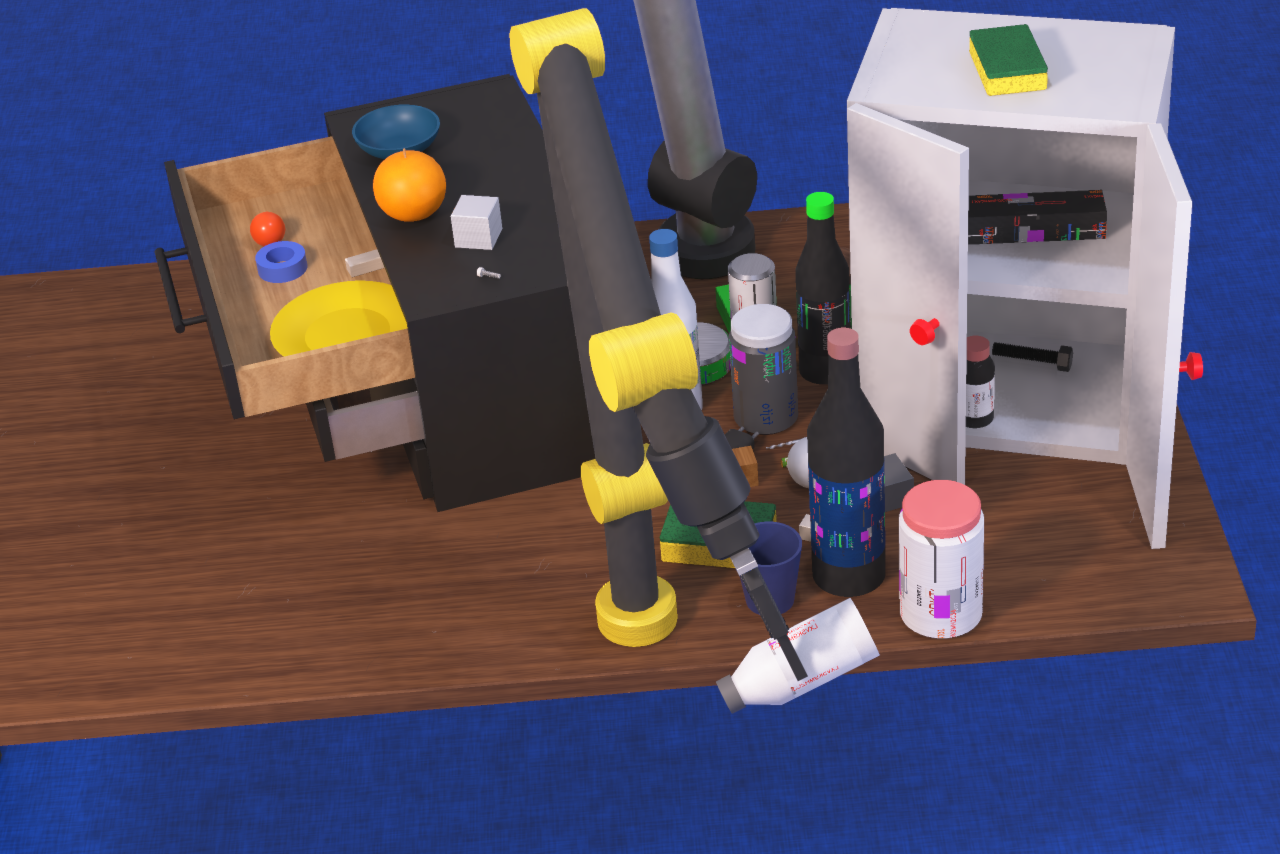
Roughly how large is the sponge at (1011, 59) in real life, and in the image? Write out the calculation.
True size ≈ 6.8 cm
Endpoints: (974, 63), (1042, 56)
Size in pixels = √((1042 - 974)² + (63 - 56)²) = 68 px
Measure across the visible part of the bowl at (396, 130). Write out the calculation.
True size ≈ 9.9 cm
Endpoints: (354, 138), (439, 122)
Size in pixels = √((439 - 354)² + (138 - 122)²) = 86 px
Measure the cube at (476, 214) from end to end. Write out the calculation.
True size ≈ 5.5 cm
Endpoints: (474, 248), (478, 196)
Size in pixels = √((478 - 474)² + (248 - 196)²) = 52 px
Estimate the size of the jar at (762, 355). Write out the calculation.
True size ≈ 14.6 cm
Endpoints: (760, 304), (766, 434)
Size in pixels = √((766 - 760)² + (434 - 304)²) = 130 px
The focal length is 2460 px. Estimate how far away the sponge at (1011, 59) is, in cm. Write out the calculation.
Distance = focal length × true size / size in pixels = 2460 × 6.8 / 68 = 246.0 cm
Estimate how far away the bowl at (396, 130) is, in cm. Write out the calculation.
Distance = focal length × true size / size in pixels = 2460 × 9.9 / 86 = 283.2 cm
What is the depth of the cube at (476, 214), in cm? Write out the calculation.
Distance = focal length × true size / size in pixels = 2460 × 5.5 / 52 = 260.2 cm
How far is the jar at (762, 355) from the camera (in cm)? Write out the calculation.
Distance = focal length × true size / size in pixels = 2460 × 14.6 / 130 = 276.3 cm
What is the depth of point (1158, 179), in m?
2.356
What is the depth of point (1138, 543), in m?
2.549
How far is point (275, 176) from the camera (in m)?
2.871
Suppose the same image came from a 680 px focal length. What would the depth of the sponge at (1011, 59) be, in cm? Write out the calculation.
Distance = focal length × true size / size in pixels = 680 × 6.8 / 68 = 68.0 cm
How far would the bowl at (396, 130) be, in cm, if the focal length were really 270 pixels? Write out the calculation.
Distance = focal length × true size / size in pixels = 270 × 9.9 / 86 = 31.1 cm
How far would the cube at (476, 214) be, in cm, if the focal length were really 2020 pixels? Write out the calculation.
Distance = focal length × true size / size in pixels = 2020 × 5.5 / 52 = 213.7 cm
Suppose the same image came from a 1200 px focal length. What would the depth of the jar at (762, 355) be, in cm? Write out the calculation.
Distance = focal length × true size / size in pixels = 1200 × 14.6 / 130 = 134.8 cm
